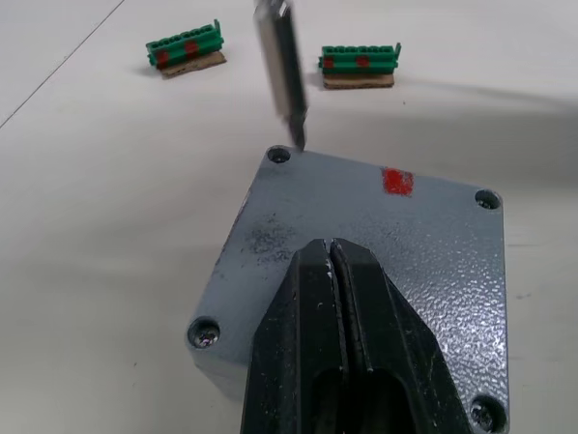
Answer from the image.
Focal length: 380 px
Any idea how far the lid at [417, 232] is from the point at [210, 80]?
18.0 centimetres.
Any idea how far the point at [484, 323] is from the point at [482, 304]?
0.5 centimetres.
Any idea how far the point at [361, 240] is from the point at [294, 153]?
3.8 centimetres.
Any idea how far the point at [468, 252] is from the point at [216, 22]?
21.7 centimetres.
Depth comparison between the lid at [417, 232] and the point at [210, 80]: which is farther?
The point at [210, 80].
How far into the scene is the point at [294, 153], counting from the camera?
12.5 centimetres.
